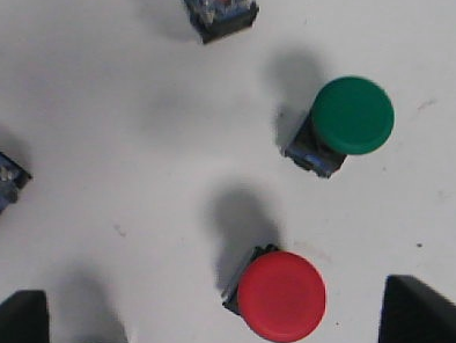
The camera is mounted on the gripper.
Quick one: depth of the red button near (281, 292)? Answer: The depth is 248 mm.
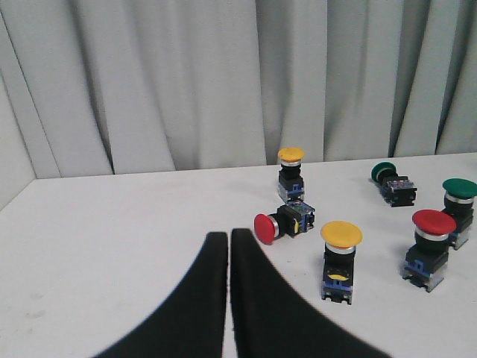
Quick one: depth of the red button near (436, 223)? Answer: The depth is 355 mm.
